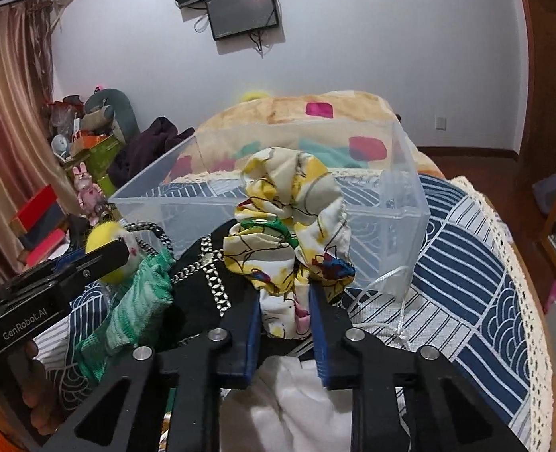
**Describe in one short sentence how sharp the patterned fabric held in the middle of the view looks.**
The patterned fabric looks fairly sharp, with its printed lines easy to see.

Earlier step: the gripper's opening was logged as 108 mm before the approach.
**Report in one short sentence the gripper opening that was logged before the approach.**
The logged gripper opening was 108 mm.

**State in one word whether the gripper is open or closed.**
Open

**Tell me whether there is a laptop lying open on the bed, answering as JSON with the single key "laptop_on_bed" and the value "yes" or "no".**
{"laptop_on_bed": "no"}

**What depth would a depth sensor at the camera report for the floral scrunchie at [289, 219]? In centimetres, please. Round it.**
Approximately 11 centimetres.

